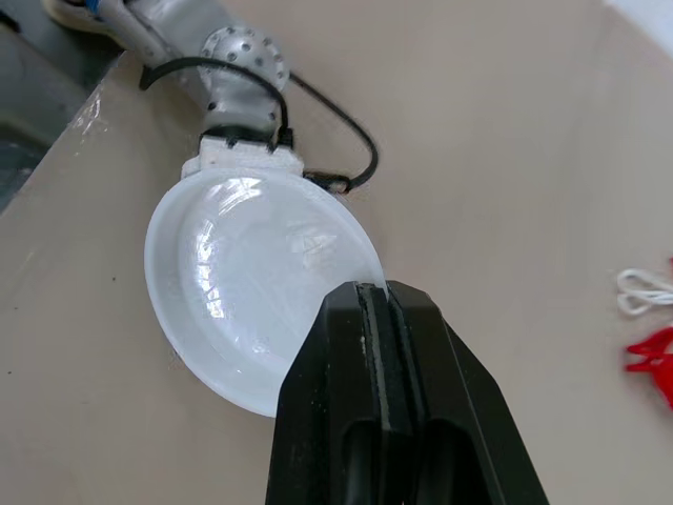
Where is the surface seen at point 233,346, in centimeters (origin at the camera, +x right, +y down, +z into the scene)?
(-3.2, 2.9, 13.1)

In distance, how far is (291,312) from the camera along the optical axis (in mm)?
124

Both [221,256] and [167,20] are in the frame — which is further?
[167,20]

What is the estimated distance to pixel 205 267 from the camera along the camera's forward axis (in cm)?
12.9

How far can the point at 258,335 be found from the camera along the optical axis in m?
0.129

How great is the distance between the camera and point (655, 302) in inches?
17.65

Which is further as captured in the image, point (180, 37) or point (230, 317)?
point (180, 37)

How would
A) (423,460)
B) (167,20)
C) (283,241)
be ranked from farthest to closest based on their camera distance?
(167,20) > (283,241) > (423,460)

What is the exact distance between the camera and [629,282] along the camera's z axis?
17.53 inches

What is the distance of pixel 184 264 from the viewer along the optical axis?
129 mm

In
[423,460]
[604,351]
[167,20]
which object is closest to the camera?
[423,460]

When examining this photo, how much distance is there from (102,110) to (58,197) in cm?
6.7

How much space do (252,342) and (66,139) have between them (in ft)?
0.760

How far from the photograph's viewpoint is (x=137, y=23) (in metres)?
0.243

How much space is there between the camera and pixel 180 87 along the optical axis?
30.5 cm

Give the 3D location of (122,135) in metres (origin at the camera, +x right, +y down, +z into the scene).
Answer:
(-0.148, -0.082, 0.285)

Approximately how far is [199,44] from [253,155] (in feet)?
0.281

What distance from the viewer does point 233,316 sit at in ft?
0.427

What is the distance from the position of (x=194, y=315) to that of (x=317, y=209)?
2.17 inches

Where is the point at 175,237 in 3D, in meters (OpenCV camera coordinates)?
(-0.049, -0.005, 0.125)

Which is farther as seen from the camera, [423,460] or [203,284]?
[203,284]

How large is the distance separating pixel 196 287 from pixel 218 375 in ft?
0.092
